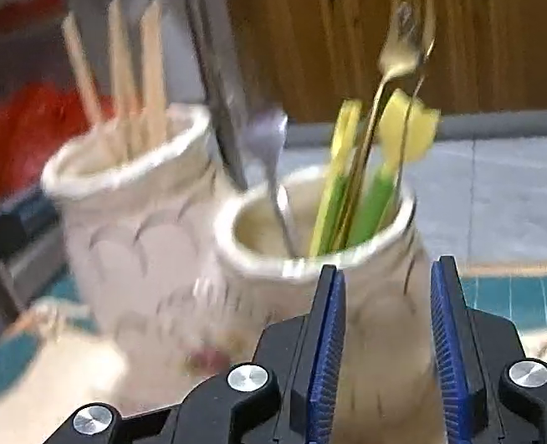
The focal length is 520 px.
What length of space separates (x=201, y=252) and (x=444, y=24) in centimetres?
143.5

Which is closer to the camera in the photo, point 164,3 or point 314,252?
point 314,252

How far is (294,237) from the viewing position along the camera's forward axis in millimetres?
234

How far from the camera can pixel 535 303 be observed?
248 millimetres

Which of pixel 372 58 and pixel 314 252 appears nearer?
pixel 314 252

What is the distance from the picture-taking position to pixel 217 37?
159.8 cm

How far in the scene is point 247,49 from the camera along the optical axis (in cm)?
168.7

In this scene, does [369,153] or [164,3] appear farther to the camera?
[164,3]

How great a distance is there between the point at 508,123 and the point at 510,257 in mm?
627

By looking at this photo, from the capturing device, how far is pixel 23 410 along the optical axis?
274 mm

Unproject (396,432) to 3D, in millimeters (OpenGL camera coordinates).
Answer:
(51, -97, -215)

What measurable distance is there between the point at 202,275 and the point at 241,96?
1632 mm

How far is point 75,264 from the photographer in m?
0.217

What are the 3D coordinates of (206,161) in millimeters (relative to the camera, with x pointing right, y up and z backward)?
(-29, 25, -215)

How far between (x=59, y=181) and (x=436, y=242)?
3.561 ft

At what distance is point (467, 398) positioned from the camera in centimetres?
7.4

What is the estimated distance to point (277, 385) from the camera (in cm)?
8.4
